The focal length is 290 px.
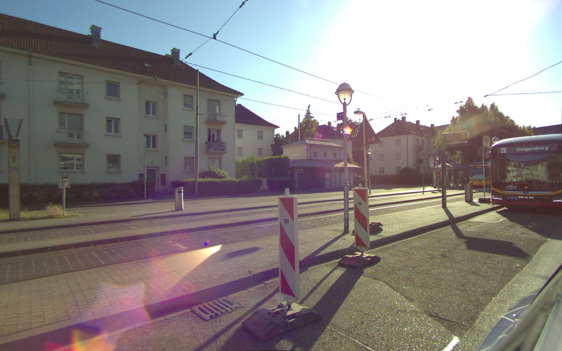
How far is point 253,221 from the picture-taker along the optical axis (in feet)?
32.5

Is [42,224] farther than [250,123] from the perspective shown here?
No

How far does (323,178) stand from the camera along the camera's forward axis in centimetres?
3502

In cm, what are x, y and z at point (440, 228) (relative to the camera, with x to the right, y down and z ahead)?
(477, 157, 849)

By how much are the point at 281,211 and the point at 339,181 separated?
2517cm

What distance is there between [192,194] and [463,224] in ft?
64.1

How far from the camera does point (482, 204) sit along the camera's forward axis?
13680 millimetres

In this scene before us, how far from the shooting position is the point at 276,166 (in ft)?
103

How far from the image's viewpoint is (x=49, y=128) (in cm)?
2092

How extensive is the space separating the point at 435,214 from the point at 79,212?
1528 cm

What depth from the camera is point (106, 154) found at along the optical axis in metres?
23.4

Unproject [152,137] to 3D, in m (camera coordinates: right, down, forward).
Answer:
(-11.98, -3.21, 27.93)

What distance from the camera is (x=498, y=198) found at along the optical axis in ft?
42.0

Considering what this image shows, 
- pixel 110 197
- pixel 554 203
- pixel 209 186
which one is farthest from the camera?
pixel 209 186

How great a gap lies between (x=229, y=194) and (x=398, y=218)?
17983 mm

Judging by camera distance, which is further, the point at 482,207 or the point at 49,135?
the point at 49,135

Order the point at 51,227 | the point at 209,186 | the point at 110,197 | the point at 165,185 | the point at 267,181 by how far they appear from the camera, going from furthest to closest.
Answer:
the point at 267,181
the point at 165,185
the point at 209,186
the point at 110,197
the point at 51,227

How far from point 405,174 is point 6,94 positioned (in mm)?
53057

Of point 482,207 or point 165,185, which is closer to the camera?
point 482,207

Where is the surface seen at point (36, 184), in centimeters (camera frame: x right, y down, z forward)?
(-1437, 72, 1735)

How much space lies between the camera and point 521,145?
12375mm

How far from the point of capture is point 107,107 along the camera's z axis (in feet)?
76.7

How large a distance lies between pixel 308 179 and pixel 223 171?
33.4ft
